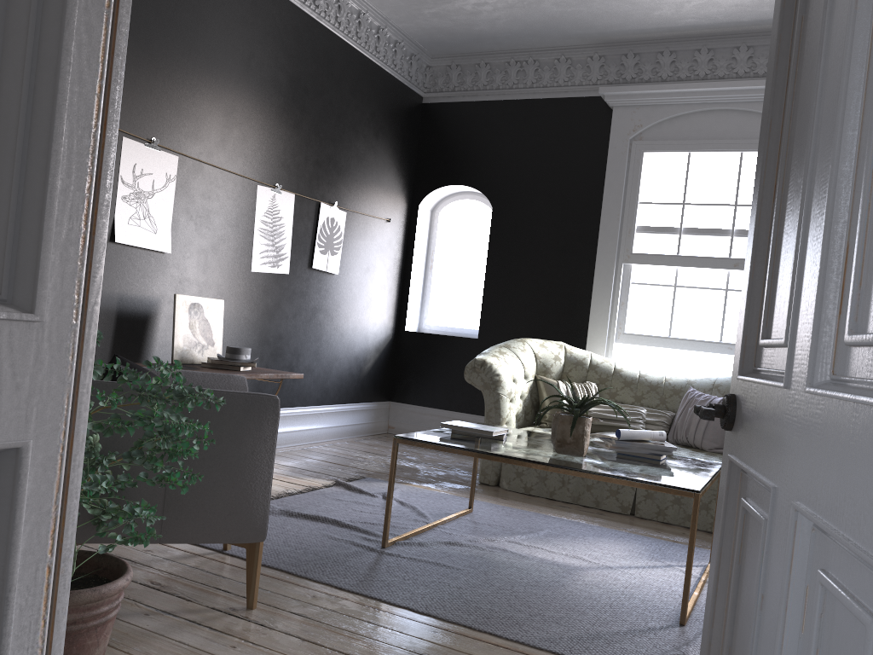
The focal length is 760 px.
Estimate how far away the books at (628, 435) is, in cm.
401.3
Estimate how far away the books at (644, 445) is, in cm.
398.6
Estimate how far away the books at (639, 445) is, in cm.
399.1
